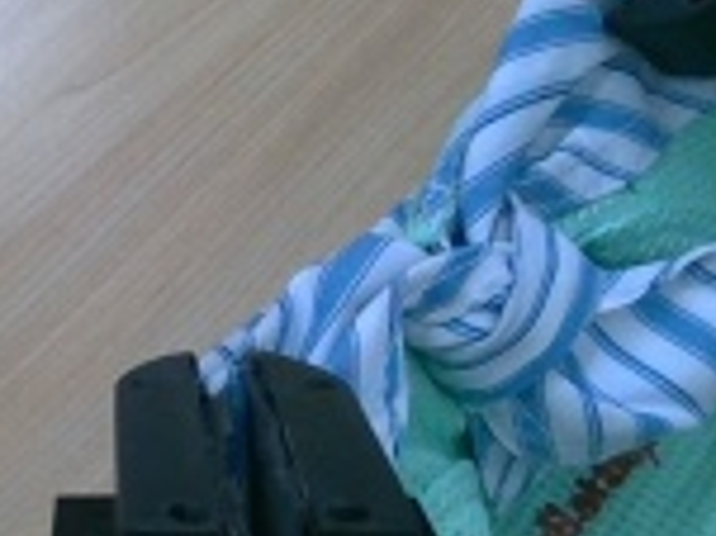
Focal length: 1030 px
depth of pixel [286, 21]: 11 in
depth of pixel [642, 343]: 5 in
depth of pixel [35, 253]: 9 in
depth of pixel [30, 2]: 11 in
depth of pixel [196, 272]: 9 in
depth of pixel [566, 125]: 6 in
